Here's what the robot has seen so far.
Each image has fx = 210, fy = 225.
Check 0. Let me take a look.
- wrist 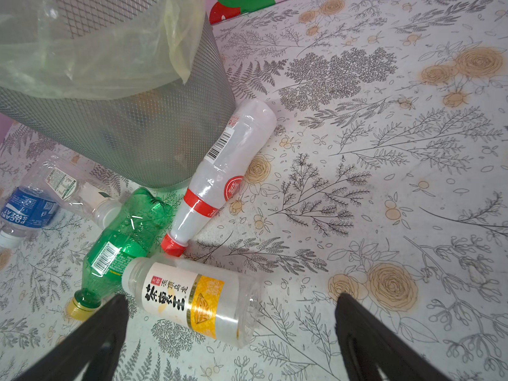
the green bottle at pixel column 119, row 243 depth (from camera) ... 9.4 inches
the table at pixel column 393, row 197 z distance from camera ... 9.6 inches
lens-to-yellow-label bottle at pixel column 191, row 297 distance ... 7.6 inches
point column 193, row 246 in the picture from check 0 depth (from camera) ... 10.9 inches
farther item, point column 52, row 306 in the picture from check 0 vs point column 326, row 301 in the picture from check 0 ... Point column 52, row 306 in the picture from check 0
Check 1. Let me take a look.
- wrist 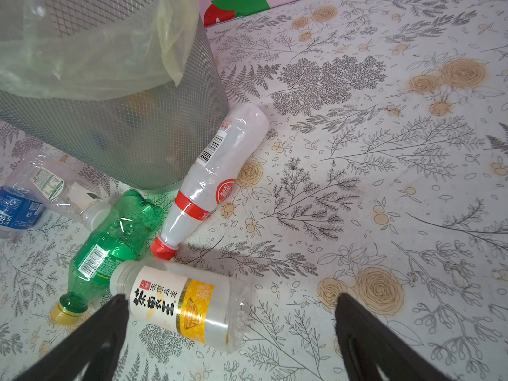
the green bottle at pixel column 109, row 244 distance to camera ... 9.1 inches
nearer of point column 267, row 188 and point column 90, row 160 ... Point column 90, row 160
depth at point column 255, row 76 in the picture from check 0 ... 14.2 inches
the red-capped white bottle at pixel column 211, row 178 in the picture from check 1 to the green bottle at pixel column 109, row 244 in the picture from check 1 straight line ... 5.4 inches
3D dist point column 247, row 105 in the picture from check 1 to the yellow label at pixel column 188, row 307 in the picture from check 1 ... 8.3 inches
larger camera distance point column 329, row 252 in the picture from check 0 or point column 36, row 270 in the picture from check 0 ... Point column 36, row 270 in the picture from check 0
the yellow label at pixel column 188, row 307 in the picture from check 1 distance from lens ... 7.4 inches
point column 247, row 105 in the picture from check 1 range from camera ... 10.0 inches
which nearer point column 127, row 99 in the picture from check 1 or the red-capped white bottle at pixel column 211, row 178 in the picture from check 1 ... Point column 127, row 99 in the picture from check 1
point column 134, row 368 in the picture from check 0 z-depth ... 9.4 inches
